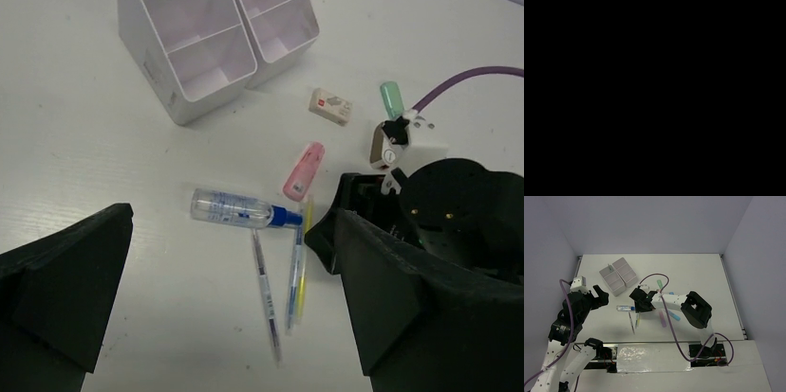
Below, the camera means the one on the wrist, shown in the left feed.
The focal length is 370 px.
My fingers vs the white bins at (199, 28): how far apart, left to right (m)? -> 0.053 m to the left
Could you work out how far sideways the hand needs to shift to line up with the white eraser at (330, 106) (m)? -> 0.116 m to the right
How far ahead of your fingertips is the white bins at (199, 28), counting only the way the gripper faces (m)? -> ~0.339 m
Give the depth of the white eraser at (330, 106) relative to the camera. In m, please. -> ~0.496 m
